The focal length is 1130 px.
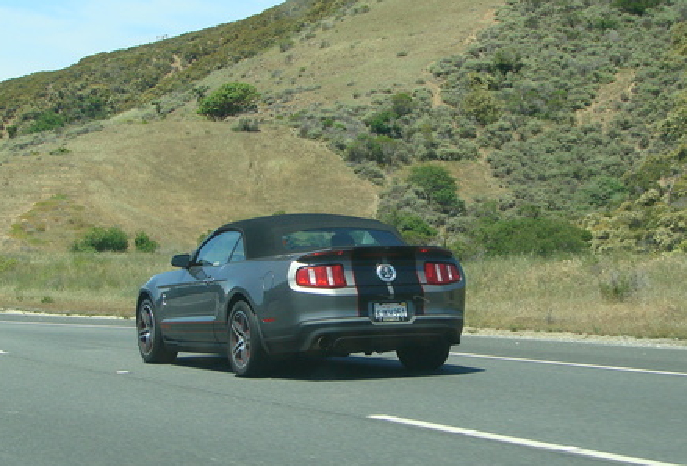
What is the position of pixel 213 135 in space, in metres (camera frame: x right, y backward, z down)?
(-7.68, -67.04, -5.79)

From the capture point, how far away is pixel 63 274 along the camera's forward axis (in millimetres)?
35752

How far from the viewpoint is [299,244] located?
39.5 ft

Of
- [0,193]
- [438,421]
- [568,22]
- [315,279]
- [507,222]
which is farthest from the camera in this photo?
[568,22]

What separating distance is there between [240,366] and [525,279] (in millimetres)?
11681

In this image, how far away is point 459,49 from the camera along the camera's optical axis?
70543 mm

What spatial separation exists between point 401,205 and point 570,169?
8.72 meters

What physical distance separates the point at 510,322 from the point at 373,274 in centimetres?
769

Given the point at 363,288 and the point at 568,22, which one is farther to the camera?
the point at 568,22

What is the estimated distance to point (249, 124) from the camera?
219 feet

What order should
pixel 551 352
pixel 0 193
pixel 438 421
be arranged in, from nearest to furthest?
pixel 438 421 → pixel 551 352 → pixel 0 193

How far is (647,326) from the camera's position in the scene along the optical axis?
16271 mm

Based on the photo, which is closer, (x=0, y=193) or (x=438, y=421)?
(x=438, y=421)

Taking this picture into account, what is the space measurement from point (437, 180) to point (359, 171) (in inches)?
256

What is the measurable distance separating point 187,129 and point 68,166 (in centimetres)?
974

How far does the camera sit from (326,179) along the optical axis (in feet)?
196

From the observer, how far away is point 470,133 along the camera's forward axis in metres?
61.3

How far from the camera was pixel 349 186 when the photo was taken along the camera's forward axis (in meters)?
58.6

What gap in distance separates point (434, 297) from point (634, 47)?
57.0 meters

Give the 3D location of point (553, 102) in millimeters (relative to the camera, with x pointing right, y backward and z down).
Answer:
(11526, -61859, -7180)

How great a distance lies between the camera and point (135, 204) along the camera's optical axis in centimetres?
5898

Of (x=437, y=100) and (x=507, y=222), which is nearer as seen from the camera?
(x=507, y=222)

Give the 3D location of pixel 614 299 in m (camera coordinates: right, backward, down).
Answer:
(4.66, -19.45, 1.14)
